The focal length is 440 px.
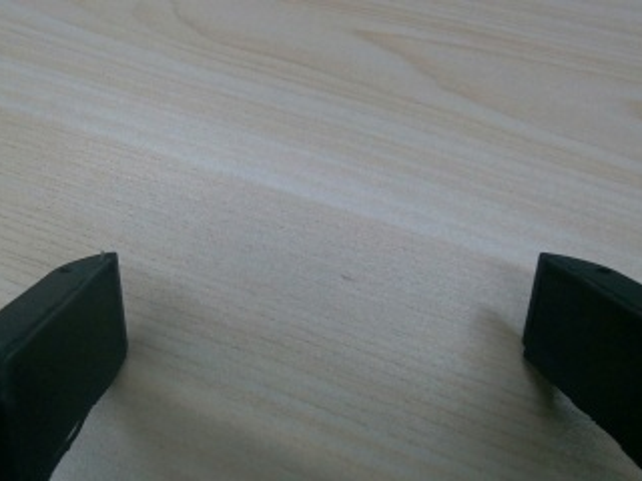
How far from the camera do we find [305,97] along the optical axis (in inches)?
5.26

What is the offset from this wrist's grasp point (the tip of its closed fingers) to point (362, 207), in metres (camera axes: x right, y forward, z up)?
(0.011, 0.004, 0.015)

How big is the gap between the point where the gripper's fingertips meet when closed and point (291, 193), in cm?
2.1

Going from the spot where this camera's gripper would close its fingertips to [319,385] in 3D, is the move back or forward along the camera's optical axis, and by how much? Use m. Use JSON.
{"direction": "back", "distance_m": 0.017}

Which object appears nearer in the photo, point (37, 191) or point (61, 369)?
point (61, 369)

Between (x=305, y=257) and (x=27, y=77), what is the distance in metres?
0.109

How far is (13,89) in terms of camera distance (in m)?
0.128

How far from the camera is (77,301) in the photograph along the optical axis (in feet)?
0.215

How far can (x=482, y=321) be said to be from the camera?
0.105 meters

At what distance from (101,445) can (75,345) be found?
0.034m

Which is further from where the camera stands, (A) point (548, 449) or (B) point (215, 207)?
(B) point (215, 207)

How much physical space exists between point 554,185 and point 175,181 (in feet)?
0.340

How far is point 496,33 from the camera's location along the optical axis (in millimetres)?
152

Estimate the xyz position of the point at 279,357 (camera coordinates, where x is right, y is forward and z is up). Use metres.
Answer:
(-0.009, 0.097, -0.026)

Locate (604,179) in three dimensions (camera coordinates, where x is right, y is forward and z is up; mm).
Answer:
(78, 126, 17)

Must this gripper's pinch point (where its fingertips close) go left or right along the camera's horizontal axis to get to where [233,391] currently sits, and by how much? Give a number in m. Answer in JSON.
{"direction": "left", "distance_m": 0.018}

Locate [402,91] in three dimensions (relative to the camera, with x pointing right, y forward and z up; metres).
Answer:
(0.025, 0.137, 0.046)

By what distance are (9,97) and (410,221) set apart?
127 mm

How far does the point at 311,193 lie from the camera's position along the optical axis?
118mm

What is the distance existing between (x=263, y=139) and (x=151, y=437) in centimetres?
8.2

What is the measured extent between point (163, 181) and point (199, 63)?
0.153 ft

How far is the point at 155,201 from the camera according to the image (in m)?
0.114

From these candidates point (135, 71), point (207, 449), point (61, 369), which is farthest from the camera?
point (135, 71)

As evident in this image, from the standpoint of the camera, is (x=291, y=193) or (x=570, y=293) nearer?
(x=570, y=293)

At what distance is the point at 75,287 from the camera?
66 mm

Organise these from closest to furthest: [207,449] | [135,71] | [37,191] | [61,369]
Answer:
1. [61,369]
2. [207,449]
3. [37,191]
4. [135,71]

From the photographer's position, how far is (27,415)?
0.054 meters
